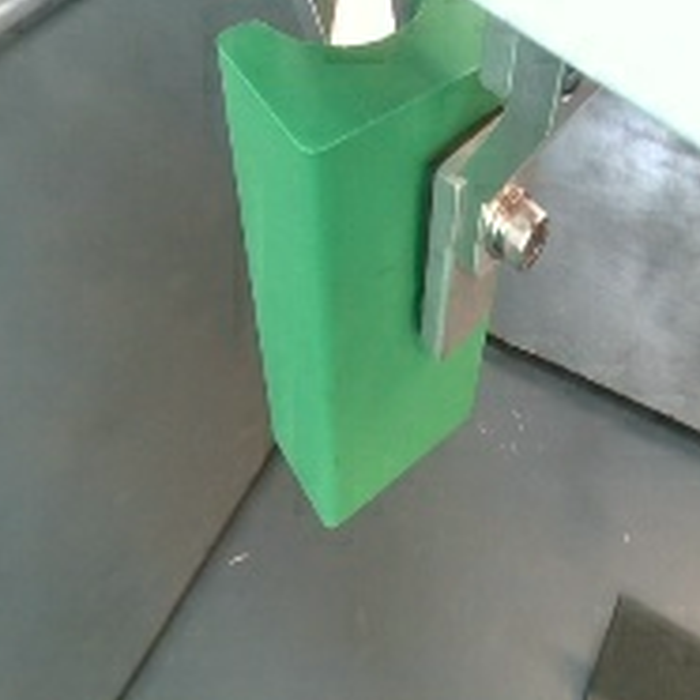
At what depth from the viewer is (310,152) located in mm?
121

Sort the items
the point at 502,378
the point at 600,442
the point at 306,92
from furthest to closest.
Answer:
the point at 502,378 > the point at 600,442 > the point at 306,92

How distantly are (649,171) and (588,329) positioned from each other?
0.268ft

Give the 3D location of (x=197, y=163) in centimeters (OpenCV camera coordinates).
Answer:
(-9.0, -8.3, 35.9)

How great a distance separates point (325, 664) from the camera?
0.303 m

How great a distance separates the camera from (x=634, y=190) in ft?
1.216

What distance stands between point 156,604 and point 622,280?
1.031 ft

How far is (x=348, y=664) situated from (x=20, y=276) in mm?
218

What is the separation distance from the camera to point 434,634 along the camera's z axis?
0.309 m

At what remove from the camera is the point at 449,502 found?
34.9cm

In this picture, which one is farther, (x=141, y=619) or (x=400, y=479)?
(x=400, y=479)

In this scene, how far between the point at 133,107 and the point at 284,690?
252 millimetres

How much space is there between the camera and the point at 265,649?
309mm

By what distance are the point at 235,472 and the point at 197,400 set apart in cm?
3.9

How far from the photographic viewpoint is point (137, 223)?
33.0cm

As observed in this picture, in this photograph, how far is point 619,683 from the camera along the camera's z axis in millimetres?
276

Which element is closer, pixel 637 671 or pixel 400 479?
pixel 637 671

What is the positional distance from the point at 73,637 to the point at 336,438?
7.45 inches

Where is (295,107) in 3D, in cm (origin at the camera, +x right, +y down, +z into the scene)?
(-1.1, -3.8, 12.5)

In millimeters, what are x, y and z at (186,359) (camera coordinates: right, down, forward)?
(-92, 4, 338)

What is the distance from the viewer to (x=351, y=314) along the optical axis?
15.4 cm

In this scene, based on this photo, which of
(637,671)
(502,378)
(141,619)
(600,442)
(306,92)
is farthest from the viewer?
(502,378)

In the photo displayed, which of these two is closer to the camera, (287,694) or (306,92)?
(306,92)
